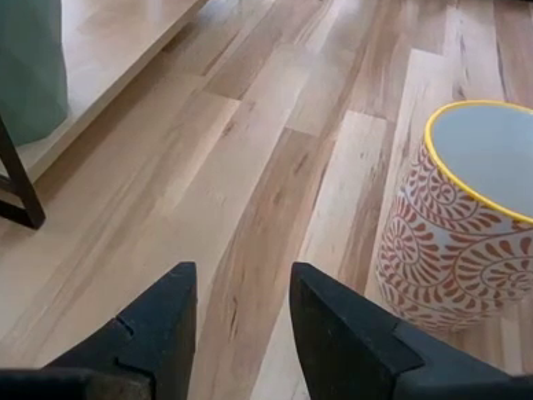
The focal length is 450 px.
If a grasp were aimed at the exact centre of this view, on which side of the gripper would the leaf-patterned mug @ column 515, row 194 be, left or right?
Right.
To protect a centred gripper from the leaf-patterned mug, on which side should a bumper pad go, left or right?
Right.
